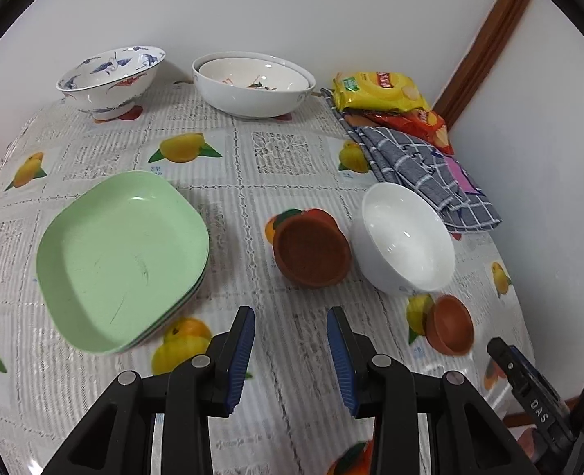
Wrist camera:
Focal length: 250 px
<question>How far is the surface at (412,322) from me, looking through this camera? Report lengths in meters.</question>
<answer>About 0.236 m</answer>
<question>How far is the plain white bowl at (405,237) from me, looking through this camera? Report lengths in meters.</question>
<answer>About 0.268 m</answer>
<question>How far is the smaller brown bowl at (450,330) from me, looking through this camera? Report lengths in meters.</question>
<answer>About 0.233 m</answer>
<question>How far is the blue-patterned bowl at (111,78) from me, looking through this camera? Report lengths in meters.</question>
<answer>About 0.286 m</answer>
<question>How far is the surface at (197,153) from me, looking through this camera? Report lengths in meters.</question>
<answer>About 0.273 m</answer>
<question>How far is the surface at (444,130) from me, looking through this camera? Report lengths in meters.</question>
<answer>About 0.423 m</answer>
